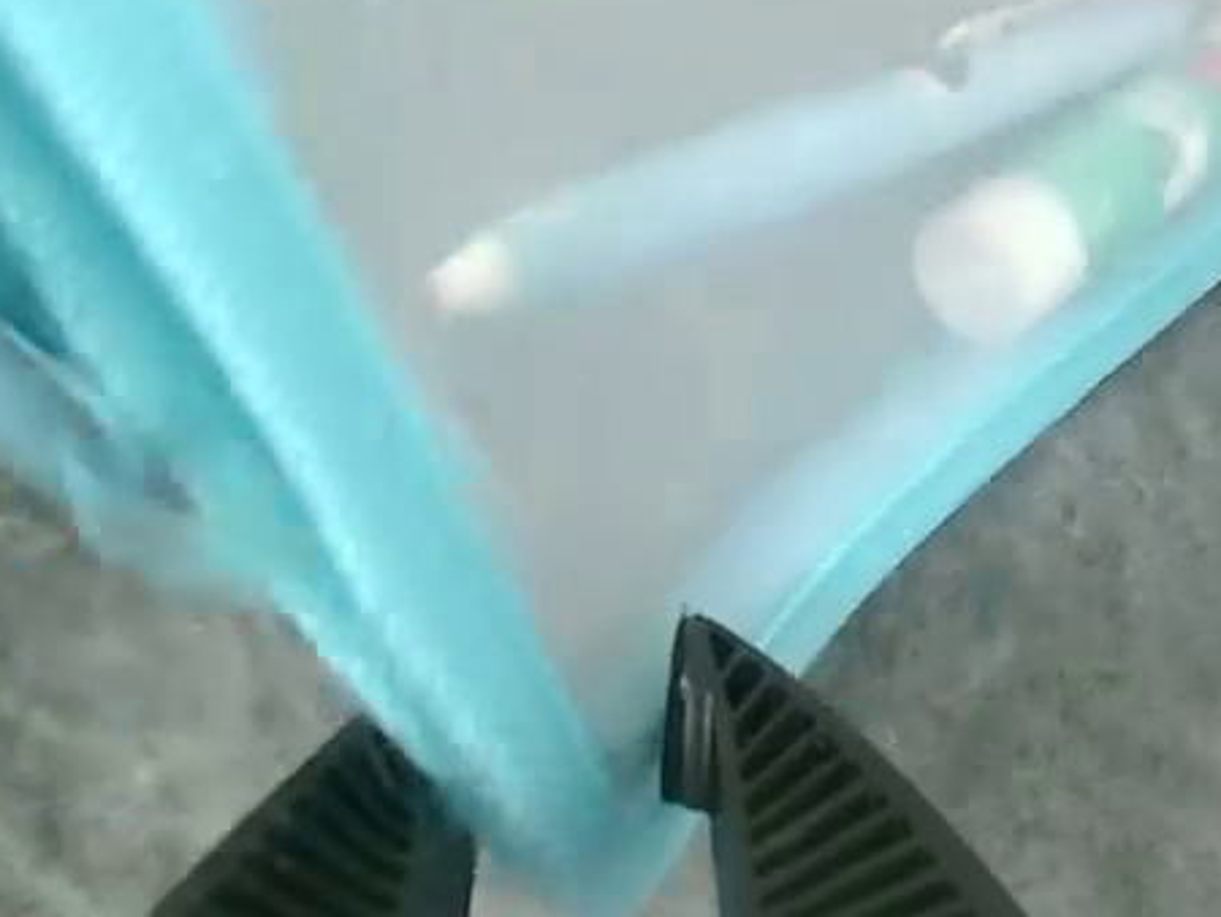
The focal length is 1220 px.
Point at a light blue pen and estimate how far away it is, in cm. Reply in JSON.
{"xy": [1018, 61], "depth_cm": 18.9}
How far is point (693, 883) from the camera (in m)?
0.19
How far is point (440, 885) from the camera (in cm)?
9.9
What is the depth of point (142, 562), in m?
0.18
